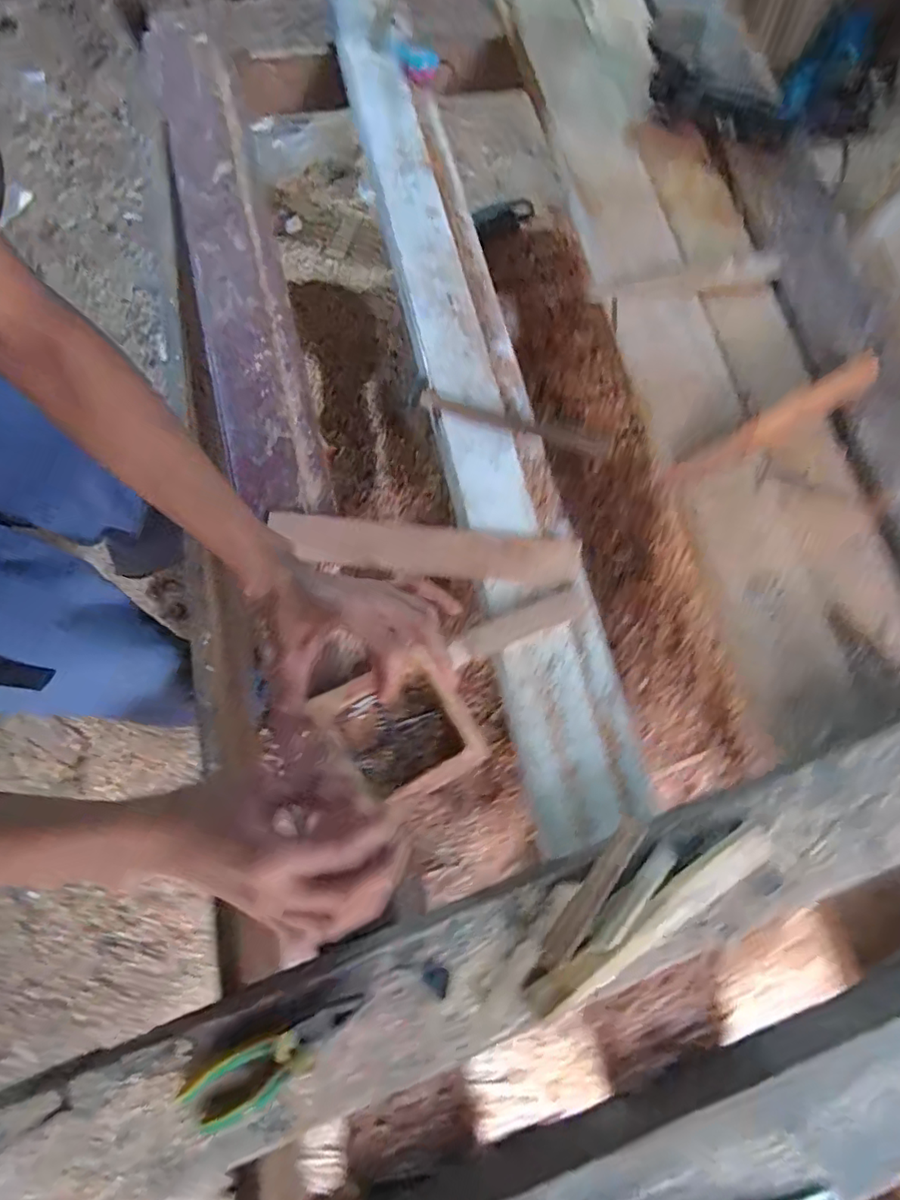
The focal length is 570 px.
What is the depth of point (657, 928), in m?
0.527
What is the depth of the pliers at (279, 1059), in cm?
49.2
